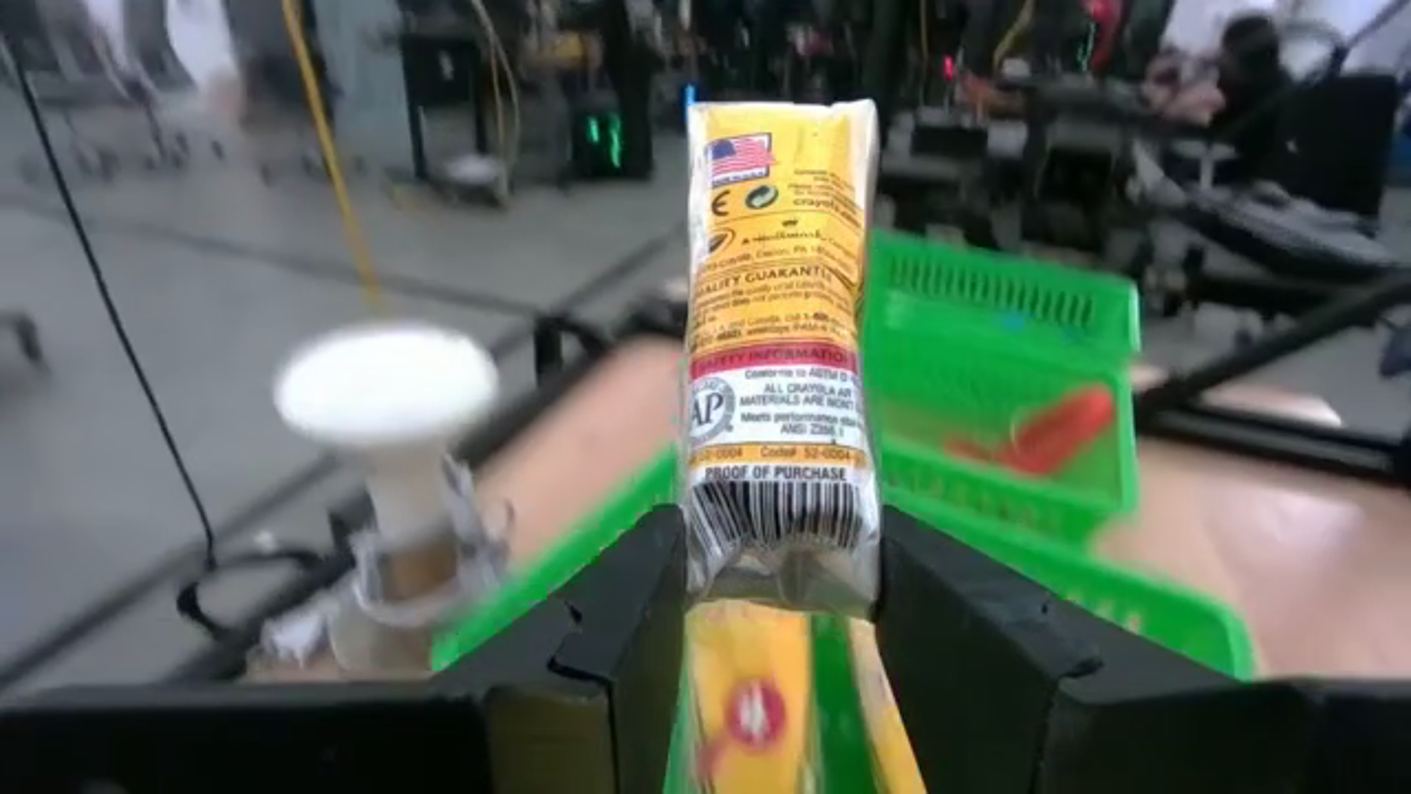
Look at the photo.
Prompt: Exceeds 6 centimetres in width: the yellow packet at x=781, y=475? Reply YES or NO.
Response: NO

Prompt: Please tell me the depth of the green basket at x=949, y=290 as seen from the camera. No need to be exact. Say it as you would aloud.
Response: Forty-seven centimetres

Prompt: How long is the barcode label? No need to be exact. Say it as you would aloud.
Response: Two centimetres

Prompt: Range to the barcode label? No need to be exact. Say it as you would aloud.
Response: Nine centimetres

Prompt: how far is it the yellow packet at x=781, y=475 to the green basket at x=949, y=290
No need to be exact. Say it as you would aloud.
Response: Forty-two centimetres

